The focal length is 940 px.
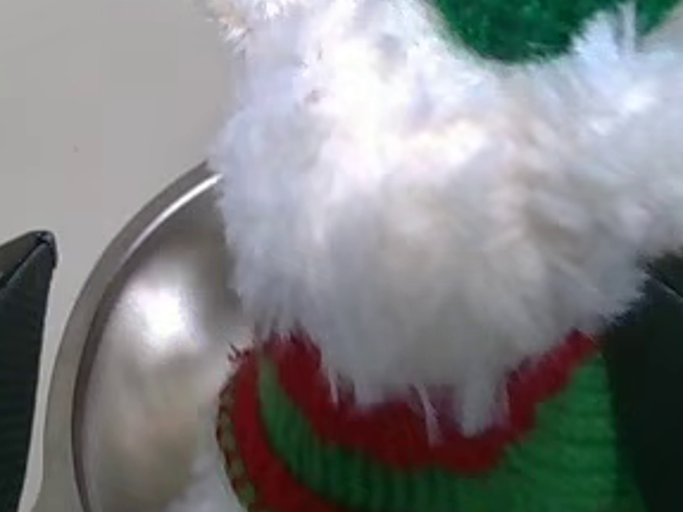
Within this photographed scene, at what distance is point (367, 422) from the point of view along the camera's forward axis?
0.117m

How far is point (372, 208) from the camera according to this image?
95mm

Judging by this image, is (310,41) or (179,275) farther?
(179,275)

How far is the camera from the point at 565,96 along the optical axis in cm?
9.4

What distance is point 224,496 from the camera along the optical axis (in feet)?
0.481

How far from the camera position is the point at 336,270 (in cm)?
9.7

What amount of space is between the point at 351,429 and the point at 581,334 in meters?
0.032

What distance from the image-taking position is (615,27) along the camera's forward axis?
9.4cm

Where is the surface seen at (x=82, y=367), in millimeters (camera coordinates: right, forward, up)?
(-46, 162, -20)

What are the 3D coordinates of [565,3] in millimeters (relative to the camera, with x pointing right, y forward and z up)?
(22, 93, 25)

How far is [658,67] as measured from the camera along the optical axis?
95 mm

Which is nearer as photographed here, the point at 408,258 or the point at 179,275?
the point at 408,258

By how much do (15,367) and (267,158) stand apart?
0.034 meters

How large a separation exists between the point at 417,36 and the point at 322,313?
3.1 cm

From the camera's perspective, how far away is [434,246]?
94mm

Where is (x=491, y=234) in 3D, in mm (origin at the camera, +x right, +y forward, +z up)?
(14, 94, 2)

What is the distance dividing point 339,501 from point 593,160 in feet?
0.199

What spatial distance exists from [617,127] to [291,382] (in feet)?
0.176

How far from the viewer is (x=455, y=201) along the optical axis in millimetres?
94

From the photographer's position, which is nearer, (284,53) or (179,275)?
(284,53)

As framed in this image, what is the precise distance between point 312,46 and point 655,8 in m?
0.035
